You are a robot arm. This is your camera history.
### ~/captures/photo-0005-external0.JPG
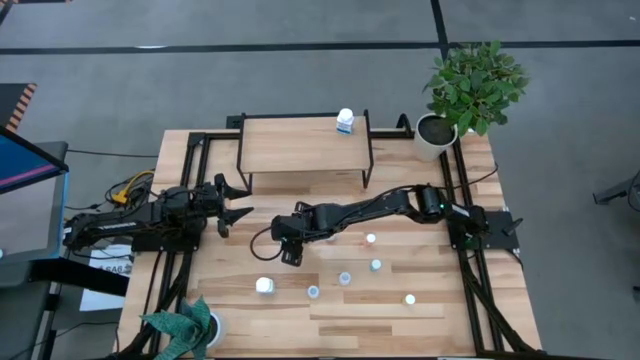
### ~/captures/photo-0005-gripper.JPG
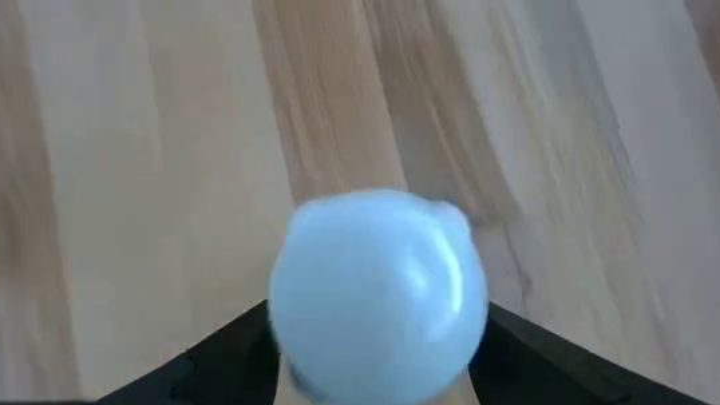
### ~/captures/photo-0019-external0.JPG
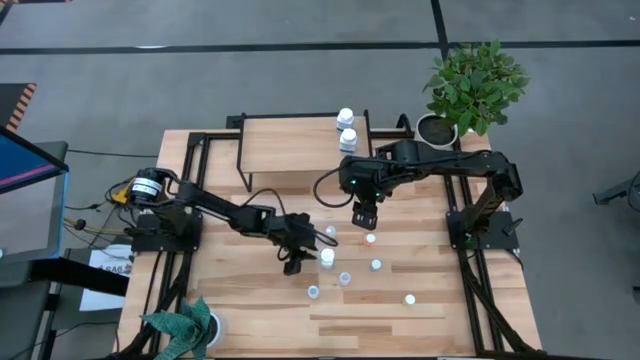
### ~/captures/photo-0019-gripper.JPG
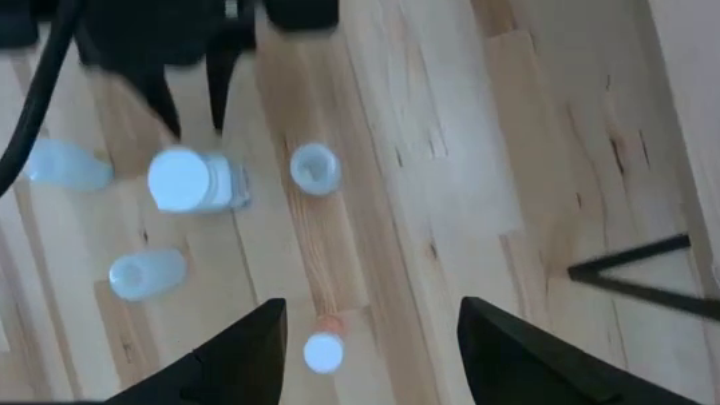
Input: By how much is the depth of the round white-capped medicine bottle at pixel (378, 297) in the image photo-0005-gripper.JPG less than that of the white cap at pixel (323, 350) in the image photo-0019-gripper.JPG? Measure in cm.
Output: 21.6 cm
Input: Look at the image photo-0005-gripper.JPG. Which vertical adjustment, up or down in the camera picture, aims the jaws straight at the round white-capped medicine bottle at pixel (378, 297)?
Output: up
